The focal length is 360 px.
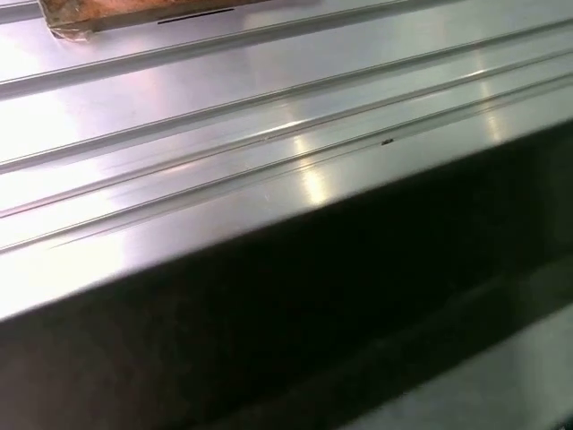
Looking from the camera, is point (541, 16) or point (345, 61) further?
point (541, 16)

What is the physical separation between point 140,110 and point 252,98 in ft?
0.201

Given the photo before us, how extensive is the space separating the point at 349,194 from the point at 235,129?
0.242ft

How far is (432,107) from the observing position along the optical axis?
0.228m

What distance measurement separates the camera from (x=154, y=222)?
0.180 meters

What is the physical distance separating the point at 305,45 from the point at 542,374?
0.758 ft

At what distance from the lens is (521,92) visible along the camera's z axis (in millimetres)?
244

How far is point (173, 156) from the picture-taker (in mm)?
191

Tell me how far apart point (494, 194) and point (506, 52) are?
109 millimetres

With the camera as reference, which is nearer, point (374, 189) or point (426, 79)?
point (374, 189)

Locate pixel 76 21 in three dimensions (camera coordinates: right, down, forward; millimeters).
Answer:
(-105, -100, 177)

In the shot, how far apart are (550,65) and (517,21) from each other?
0.128 feet

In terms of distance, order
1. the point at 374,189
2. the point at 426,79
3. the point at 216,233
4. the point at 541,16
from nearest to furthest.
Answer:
the point at 216,233, the point at 374,189, the point at 426,79, the point at 541,16

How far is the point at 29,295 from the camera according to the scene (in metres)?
0.161

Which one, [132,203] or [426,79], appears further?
[426,79]

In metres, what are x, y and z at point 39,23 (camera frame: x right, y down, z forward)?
(-0.126, -0.101, 0.181)

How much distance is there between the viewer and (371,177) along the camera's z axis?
0.206 m

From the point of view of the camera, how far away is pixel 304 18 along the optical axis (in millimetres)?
214

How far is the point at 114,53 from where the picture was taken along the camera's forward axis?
0.188m

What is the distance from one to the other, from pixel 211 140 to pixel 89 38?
8.2 centimetres

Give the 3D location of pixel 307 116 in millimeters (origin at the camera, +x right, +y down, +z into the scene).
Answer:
(13, -60, 210)

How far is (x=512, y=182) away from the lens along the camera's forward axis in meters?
0.222

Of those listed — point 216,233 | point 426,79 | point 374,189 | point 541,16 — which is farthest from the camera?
point 541,16
